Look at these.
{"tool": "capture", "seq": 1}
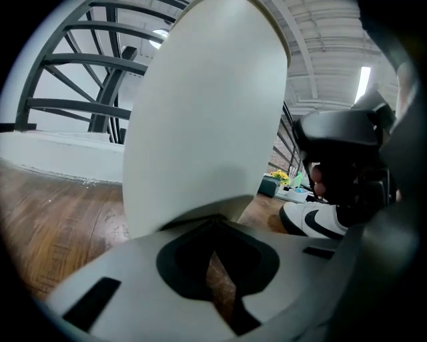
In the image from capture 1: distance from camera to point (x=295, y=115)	3.105m
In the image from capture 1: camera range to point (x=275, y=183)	0.547m
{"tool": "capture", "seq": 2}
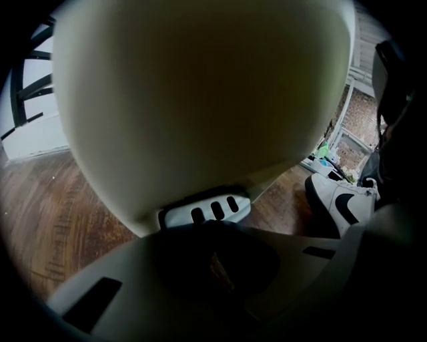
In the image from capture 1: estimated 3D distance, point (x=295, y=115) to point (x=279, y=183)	4.384m
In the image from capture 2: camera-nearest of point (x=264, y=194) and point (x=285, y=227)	point (x=285, y=227)
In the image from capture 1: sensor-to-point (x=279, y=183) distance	0.636m
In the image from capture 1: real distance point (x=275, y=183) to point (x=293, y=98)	4.328m
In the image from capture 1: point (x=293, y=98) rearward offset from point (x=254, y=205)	2.305m
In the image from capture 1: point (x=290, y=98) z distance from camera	2.829m
